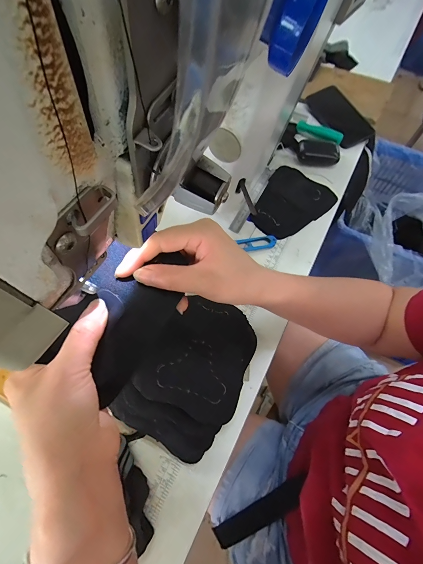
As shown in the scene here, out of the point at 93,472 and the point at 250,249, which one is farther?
the point at 250,249

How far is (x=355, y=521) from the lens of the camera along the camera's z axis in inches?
8.51

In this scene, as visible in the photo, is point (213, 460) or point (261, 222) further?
point (261, 222)

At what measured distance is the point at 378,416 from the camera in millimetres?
247

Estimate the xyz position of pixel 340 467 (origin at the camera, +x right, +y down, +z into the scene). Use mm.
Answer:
(131, 189, 276)

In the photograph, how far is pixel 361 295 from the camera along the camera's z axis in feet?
1.08

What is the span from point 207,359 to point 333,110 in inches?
27.51

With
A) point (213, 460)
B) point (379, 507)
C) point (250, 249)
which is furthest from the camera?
point (250, 249)

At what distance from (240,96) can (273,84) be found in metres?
0.04

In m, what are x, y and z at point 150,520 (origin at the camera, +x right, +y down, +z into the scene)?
(-0.070, 0.272, 0.309)

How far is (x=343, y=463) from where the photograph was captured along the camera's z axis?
0.27 metres

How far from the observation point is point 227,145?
352 millimetres

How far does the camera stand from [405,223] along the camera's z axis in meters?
0.78

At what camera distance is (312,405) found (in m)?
0.49

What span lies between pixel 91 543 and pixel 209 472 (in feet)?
0.67

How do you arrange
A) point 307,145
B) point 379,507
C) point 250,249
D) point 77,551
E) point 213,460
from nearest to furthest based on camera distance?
point 77,551, point 379,507, point 213,460, point 250,249, point 307,145

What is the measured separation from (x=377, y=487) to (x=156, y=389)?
22.3 centimetres

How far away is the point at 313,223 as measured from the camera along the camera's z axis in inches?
19.22

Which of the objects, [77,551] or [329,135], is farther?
[329,135]

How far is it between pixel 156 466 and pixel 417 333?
1.107ft

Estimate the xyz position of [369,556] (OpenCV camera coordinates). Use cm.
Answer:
(11.3, 19.7, 19.4)

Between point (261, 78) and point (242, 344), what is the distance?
0.29 m

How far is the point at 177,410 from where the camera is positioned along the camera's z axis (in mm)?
309
